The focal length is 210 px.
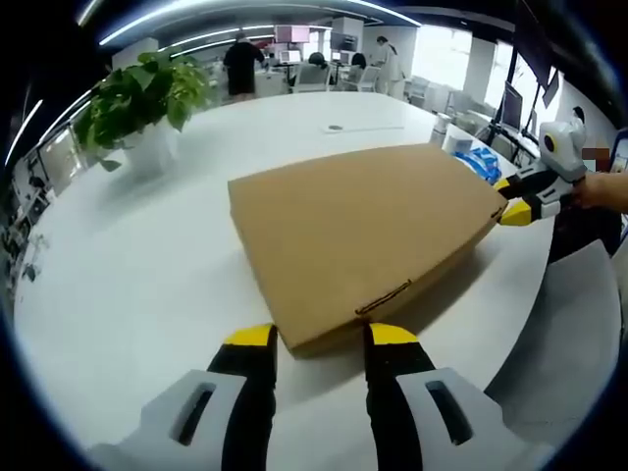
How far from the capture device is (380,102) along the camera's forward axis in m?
0.838

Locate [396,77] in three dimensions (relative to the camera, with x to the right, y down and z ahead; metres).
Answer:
(1.283, -2.691, 2.635)

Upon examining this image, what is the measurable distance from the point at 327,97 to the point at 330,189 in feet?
2.933

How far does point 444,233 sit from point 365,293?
0.276 feet

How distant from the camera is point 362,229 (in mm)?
135

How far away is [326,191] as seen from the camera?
159mm

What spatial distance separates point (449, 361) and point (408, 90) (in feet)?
16.448

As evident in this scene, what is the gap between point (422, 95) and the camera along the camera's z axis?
11.415 feet

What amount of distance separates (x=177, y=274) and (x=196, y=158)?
1.053ft

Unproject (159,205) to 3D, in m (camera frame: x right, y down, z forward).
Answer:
(-0.293, -0.051, 0.287)

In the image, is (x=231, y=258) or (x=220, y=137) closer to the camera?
(x=231, y=258)

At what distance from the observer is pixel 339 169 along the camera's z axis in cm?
18.2

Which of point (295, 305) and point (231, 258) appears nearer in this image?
point (295, 305)

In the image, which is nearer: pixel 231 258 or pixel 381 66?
pixel 231 258

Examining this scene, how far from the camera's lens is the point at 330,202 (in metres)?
0.151

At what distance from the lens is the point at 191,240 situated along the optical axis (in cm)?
23.9

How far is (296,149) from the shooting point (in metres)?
0.414

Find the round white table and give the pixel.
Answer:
(128, 265)

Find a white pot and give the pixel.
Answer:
(151,151)

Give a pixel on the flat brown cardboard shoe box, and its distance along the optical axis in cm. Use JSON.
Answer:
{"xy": [358, 232], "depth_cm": 13.4}
